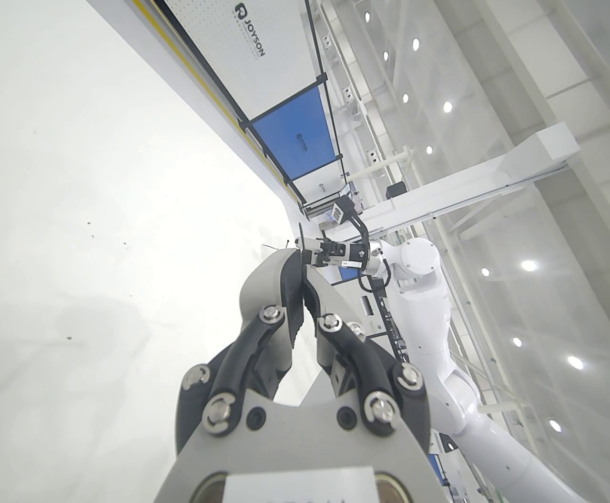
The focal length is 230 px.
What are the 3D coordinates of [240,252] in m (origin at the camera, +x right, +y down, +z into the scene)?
(-0.116, -0.024, 0.397)

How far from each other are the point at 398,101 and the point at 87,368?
649.3 cm

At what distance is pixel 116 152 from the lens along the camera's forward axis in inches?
8.62

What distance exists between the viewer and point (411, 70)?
4308 mm

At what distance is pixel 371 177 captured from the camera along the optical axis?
511.5cm

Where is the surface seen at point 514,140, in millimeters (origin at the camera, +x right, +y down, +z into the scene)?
(3086, -1837, 3048)

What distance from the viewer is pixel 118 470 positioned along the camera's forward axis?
139 mm

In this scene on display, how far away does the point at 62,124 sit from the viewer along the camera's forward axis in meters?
0.18

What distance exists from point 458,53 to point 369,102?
218.1 cm

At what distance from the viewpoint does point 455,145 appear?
3.92 meters

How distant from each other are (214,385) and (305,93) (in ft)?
8.98

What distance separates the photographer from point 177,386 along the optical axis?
0.20 meters

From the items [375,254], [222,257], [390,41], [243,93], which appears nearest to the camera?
[222,257]

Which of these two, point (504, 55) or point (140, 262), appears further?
point (504, 55)

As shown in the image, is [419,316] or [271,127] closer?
[419,316]

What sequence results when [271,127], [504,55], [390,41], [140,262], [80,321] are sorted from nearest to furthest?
1. [80,321]
2. [140,262]
3. [271,127]
4. [504,55]
5. [390,41]

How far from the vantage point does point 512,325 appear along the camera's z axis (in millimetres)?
4082

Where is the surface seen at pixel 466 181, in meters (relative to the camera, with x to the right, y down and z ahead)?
(2.578, -1.327, 3.360)

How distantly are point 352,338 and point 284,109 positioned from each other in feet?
9.07

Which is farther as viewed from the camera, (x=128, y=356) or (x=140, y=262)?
(x=140, y=262)

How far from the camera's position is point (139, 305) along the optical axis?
7.63 inches

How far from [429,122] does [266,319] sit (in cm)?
573.2

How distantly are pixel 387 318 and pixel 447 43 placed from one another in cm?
493.1
